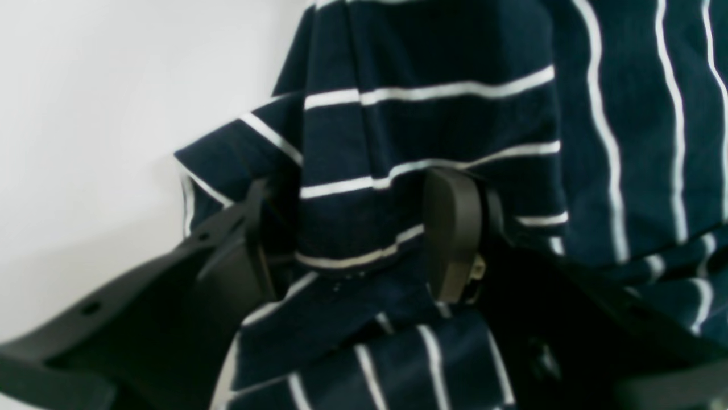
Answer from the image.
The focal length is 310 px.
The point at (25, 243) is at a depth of 11.9 cm.
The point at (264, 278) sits 8.7 cm from the camera.
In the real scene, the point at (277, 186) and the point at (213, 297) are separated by 3.6 cm, point to point.
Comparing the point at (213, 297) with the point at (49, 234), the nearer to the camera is the point at (213, 297).
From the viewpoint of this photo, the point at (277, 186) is 9.5 cm away.
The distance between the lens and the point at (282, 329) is 11.9 cm.
